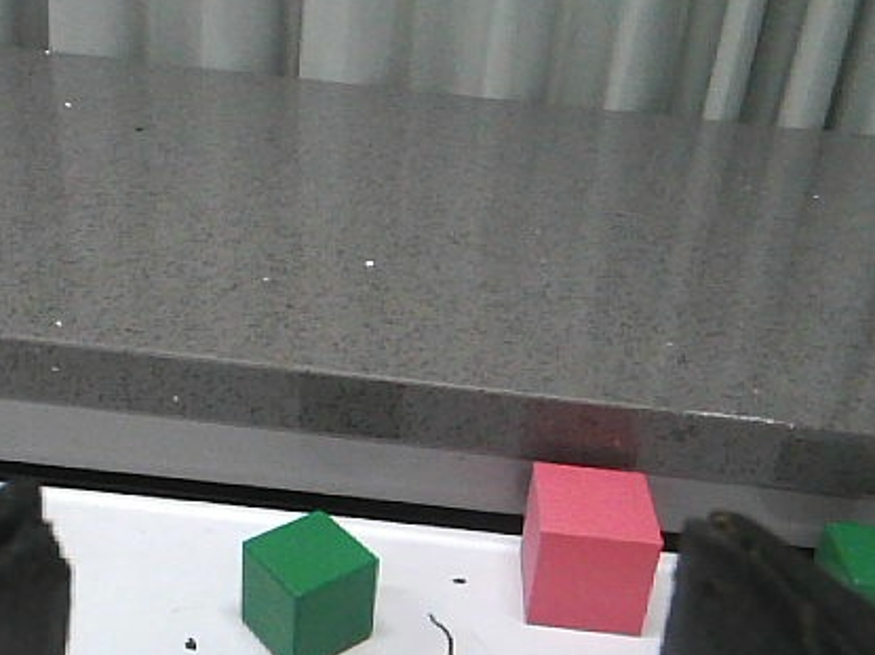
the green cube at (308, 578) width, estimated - 7.2 cm.
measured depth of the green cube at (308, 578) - 47.9 cm.
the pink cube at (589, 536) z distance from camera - 50.5 cm.
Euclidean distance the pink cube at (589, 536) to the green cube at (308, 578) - 13.8 cm.
